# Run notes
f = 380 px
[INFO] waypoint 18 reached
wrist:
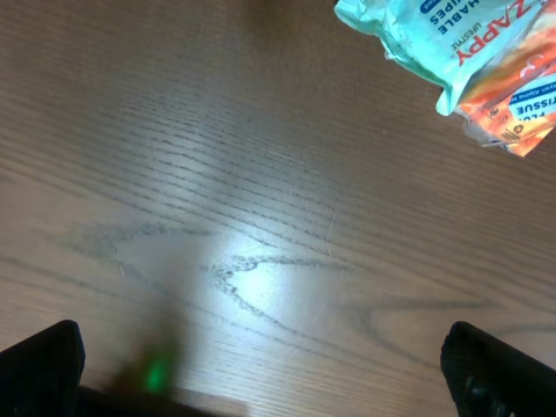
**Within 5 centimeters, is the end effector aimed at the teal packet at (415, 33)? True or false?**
False.

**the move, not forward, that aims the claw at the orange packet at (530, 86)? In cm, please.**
Right by 13.5 centimeters, up by 4.6 centimeters.

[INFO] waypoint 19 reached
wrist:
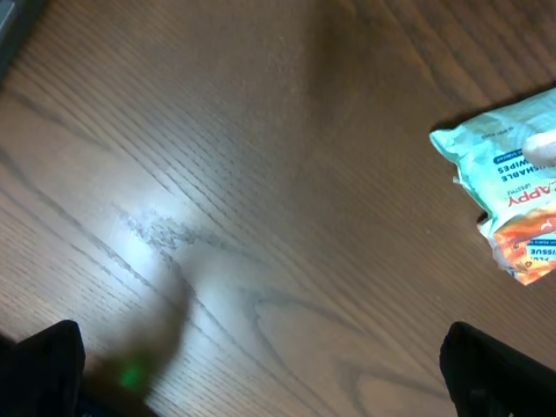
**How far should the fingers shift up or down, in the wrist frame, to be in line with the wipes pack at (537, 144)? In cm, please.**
Up by 0.3 centimeters.

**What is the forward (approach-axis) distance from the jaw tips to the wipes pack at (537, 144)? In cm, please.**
16.7 centimeters.

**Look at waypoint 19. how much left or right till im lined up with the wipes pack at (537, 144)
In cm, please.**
Right by 17.9 centimeters.

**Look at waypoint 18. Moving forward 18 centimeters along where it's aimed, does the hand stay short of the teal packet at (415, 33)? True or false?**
False.

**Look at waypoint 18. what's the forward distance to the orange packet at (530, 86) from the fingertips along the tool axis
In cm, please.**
12.4 centimeters.

